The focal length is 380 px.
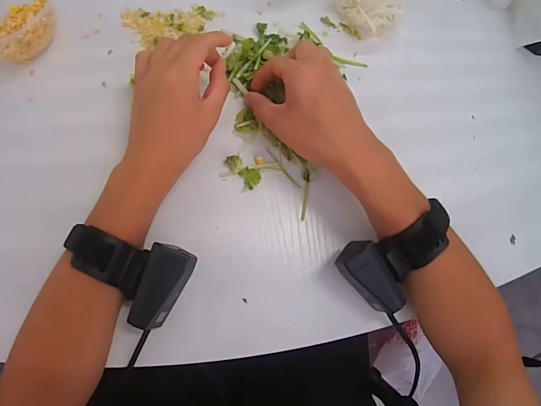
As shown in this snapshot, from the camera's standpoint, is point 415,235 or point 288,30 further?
point 288,30

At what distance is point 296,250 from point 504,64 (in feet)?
1.28

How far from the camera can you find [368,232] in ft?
1.10

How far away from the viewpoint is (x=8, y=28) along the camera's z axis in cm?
30.9

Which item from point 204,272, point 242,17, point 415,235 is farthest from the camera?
point 242,17

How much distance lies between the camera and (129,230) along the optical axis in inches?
11.07

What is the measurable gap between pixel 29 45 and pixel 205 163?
0.748 ft

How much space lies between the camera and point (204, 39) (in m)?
0.29

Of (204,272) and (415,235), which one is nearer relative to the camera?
(415,235)

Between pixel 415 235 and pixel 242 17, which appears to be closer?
pixel 415 235

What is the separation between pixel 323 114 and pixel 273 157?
77 millimetres

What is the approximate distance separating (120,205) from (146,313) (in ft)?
0.29

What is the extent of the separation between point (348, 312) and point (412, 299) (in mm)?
60

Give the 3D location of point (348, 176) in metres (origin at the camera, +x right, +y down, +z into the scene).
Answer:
(0.061, -0.019, 0.298)

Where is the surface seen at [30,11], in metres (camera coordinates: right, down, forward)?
(-0.259, -0.204, 0.320)

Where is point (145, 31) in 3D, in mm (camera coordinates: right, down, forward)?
(-135, -187, 373)

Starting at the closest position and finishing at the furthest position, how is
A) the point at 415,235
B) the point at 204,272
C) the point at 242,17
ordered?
the point at 415,235
the point at 204,272
the point at 242,17

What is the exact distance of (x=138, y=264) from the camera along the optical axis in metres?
0.28

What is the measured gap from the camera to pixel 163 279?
27.9cm

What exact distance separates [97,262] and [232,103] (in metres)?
0.20

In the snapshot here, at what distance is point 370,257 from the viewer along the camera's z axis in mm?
305

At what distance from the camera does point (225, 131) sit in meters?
0.36

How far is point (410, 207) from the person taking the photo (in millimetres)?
293
